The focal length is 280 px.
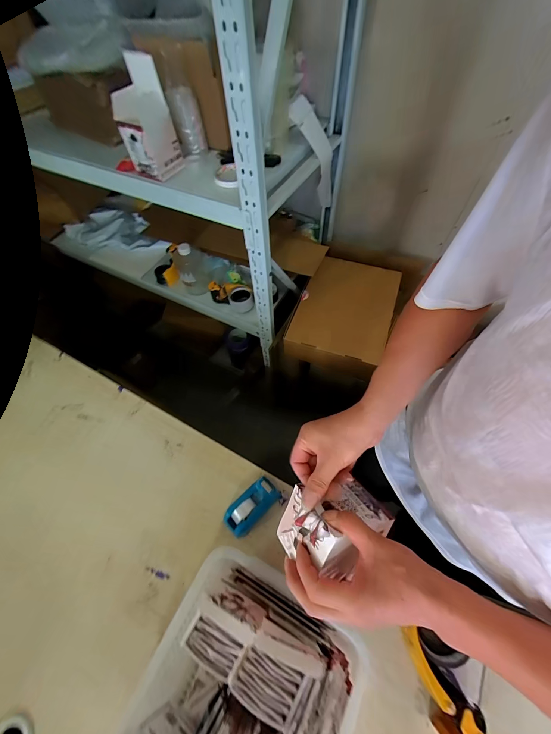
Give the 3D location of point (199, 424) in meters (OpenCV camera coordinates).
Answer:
(-0.416, 0.314, 1.520)

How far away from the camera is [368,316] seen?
1096 mm

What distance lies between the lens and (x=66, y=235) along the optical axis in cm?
127.8

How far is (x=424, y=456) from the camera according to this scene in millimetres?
366

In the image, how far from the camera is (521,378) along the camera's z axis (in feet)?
0.661

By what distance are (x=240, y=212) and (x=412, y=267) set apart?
28.52 inches

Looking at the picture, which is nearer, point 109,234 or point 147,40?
point 147,40

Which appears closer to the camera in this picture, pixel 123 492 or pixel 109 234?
pixel 123 492

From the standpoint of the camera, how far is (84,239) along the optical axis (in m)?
1.251

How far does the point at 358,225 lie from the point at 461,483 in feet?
3.510

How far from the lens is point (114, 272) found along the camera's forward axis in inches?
47.06

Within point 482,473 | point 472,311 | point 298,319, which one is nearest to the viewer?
point 482,473

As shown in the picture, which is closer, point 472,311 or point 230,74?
point 472,311

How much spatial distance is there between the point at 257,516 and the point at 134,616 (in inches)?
10.53

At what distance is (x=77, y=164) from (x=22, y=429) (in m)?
0.708

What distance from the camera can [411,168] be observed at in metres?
0.919

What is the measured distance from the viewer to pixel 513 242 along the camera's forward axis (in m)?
0.227

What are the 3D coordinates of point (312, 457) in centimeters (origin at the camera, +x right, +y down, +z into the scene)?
(5.0, 12.4, 38.2)

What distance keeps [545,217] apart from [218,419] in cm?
151.7

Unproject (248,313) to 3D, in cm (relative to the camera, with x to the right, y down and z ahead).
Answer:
(-9.9, -19.2, 100.5)

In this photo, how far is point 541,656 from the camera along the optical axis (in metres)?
0.239

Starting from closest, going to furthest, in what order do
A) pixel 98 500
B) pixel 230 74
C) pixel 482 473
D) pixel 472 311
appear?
pixel 482 473
pixel 472 311
pixel 230 74
pixel 98 500

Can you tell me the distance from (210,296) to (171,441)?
1.982 feet
